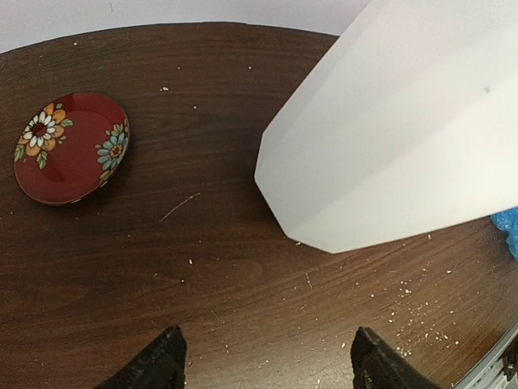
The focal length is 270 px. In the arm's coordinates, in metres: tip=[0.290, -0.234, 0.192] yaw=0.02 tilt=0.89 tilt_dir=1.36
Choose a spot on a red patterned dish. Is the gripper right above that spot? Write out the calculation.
Red patterned dish: at (70, 149)
Where the gripper would land: (219, 327)
Error right in the picture ≈ -0.199 m
Error up in the picture ≈ 0.177 m
Picture right, in the arm's axes = (cos(yaw), sin(yaw)) = (cos(0.02), sin(0.02)) = (1.000, 0.020)
Picture up, in the arm's axes = (-sin(yaw), cos(yaw)) = (-0.020, 1.000)
Move = error right × picture right + error up × picture up = -0.199 × (1.000, 0.020) + 0.177 × (-0.020, 1.000) = (-0.203, 0.173) m
Goal = tip + move = (0.290, -0.234) + (-0.203, 0.173) = (0.087, -0.061) m
Length of the move = √((-0.203)² + 0.173²) = 0.267 m
Lined up (within 0.02 m)? 0.267 ≥ 0.02, so no
